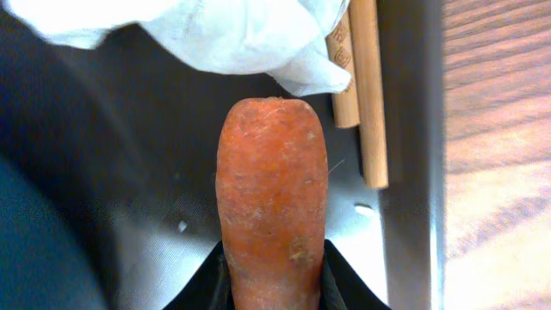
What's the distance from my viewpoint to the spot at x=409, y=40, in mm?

84 mm

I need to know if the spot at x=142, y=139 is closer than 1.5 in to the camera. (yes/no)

no

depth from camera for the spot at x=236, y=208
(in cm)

6.6 cm

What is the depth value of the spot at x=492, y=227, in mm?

104 mm

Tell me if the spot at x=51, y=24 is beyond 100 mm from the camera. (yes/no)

no

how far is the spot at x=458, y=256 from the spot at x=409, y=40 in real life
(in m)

0.083 m

